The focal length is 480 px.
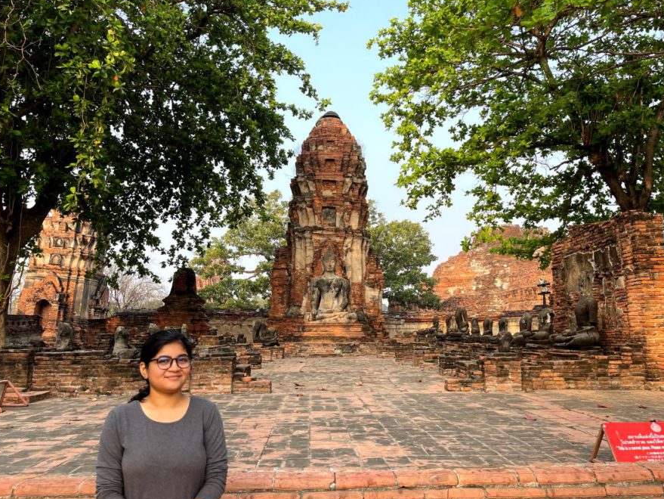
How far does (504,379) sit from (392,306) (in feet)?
86.2

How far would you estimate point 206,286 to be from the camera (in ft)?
104

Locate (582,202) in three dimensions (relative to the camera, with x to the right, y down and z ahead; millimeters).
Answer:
(7323, -1382, 13647)

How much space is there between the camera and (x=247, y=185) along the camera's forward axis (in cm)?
1293

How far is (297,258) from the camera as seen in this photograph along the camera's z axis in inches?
928

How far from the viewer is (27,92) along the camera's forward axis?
912cm

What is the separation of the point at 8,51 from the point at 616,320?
1302 centimetres

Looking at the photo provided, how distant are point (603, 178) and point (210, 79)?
10.2 metres

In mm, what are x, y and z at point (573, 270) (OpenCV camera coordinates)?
(5794, 497, 11178)

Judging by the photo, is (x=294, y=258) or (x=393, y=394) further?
(x=294, y=258)

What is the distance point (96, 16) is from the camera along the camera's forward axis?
8812mm

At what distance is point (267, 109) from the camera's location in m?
11.8

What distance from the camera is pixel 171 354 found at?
2363 mm

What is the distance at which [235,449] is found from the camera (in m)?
4.63

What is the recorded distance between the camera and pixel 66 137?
9643mm

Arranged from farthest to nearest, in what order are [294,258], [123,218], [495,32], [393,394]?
[294,258], [123,218], [393,394], [495,32]

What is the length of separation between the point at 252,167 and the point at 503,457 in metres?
10.2

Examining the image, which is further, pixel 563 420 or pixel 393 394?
pixel 393 394

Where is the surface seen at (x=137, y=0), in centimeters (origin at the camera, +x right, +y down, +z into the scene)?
(-356, -456, 887)

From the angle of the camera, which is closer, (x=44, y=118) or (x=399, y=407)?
(x=399, y=407)

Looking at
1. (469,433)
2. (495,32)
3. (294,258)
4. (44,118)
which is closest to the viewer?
(469,433)

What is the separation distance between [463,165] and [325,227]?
515 inches

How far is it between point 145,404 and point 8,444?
375cm
